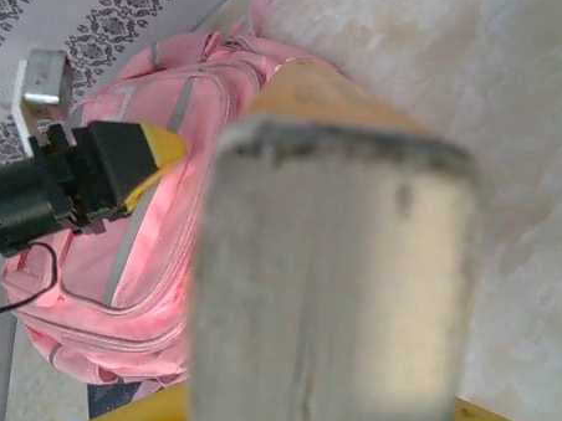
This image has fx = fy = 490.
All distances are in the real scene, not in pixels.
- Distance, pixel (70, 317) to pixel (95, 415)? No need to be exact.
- About 205mm.
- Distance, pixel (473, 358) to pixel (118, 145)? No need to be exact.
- About 269mm.
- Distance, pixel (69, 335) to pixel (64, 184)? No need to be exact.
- About 177mm.
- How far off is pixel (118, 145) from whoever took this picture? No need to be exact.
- About 338mm.
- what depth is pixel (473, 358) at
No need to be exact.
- About 297mm.
